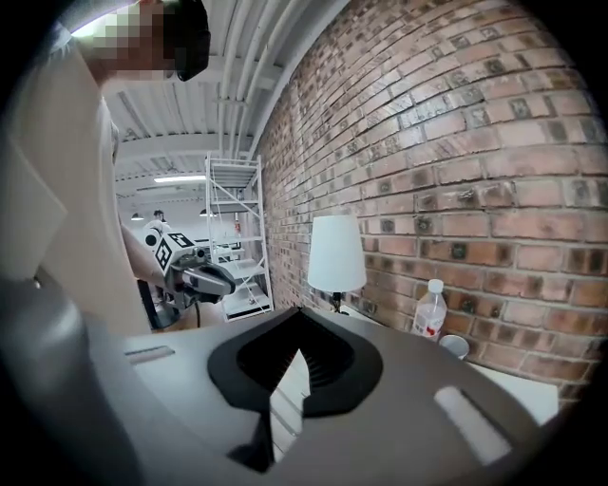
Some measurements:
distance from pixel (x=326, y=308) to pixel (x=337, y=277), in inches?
20.9 inches.
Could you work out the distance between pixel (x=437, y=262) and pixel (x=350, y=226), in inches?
10.2 inches.
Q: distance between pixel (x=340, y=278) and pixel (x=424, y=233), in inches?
10.3 inches.
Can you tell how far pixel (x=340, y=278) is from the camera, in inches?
12.3 inches.
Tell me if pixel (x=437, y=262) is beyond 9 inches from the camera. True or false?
True.
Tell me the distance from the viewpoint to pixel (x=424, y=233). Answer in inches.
12.5 inches.
